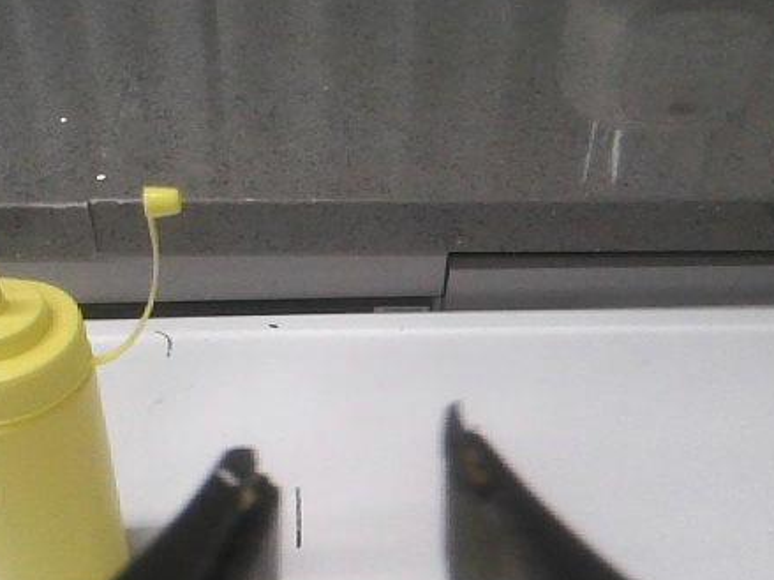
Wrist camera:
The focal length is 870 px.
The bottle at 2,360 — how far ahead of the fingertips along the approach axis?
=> About 17.5 cm.
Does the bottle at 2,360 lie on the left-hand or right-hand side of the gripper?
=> My answer: left.
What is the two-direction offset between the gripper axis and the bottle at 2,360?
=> The gripper should go 12.2 cm to the left and 6.6 cm down.
